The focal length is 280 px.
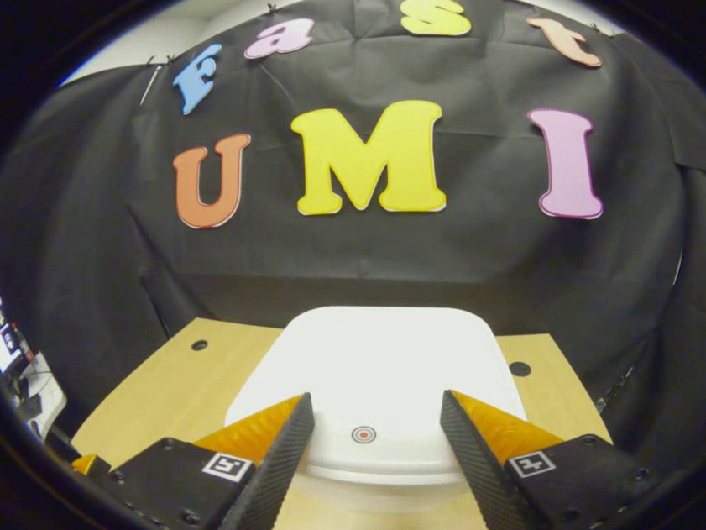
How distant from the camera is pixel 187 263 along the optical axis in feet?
2.567

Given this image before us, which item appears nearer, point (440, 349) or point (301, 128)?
point (440, 349)

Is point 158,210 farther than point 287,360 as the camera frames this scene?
Yes

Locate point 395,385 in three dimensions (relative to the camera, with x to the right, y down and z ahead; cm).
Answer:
(2.9, 9.5, 16.7)

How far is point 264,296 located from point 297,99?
61.8 centimetres

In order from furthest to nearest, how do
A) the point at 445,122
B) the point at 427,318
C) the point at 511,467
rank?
1. the point at 445,122
2. the point at 427,318
3. the point at 511,467

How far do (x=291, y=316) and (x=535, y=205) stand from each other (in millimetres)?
702

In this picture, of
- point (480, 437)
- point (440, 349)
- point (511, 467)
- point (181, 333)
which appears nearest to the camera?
point (511, 467)

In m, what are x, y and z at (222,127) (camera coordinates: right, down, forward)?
(-0.392, -0.464, 0.619)

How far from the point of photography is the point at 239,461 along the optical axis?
0.061 metres

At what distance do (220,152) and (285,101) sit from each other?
24.7 cm

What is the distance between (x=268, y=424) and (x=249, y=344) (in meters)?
0.630

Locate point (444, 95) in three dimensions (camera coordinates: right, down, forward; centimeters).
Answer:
(18.9, -44.0, 46.1)

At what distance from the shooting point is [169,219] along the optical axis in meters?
0.746

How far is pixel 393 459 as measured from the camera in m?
0.107

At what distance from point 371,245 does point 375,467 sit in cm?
54.3

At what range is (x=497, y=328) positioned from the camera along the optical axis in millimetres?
603

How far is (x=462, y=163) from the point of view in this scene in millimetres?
502

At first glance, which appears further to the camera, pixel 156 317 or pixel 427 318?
pixel 156 317

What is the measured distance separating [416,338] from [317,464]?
14.8 centimetres

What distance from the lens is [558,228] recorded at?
46.3 centimetres

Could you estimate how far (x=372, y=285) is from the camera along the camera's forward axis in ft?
2.111

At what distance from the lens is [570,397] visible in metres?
0.340
